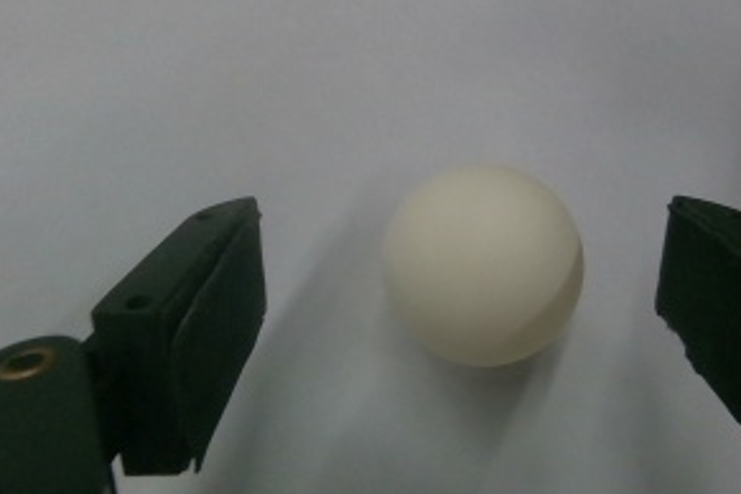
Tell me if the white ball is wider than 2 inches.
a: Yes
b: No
b
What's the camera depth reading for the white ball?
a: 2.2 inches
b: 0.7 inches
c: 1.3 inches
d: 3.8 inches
d
